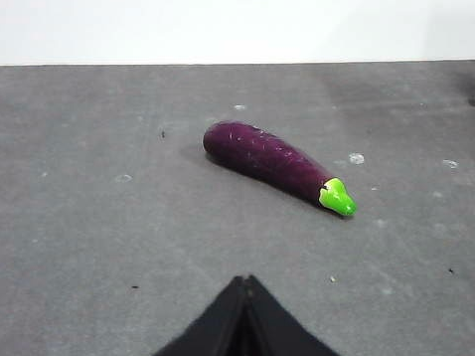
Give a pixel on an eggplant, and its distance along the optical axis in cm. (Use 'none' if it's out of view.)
column 276, row 164, 39.7 centimeters
